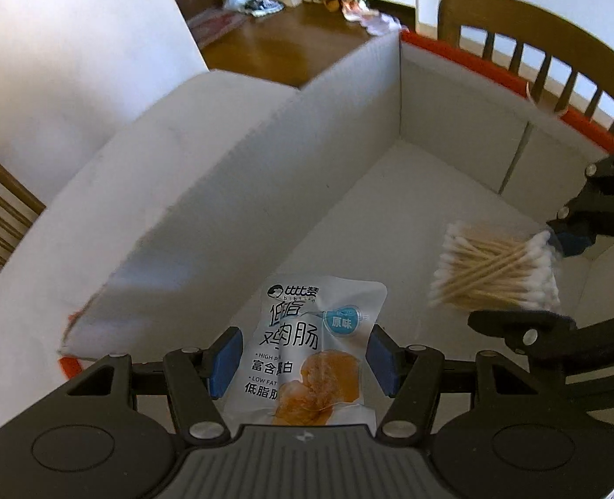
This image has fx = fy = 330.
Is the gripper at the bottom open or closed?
The gripper is partly open.
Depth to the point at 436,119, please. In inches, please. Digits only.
8.4
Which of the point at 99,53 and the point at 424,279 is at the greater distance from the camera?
point at 99,53
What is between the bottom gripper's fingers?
A white packet with Chinese text
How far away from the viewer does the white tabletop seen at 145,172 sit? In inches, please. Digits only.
12.2
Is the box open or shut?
Open
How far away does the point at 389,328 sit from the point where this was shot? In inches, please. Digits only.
7.7
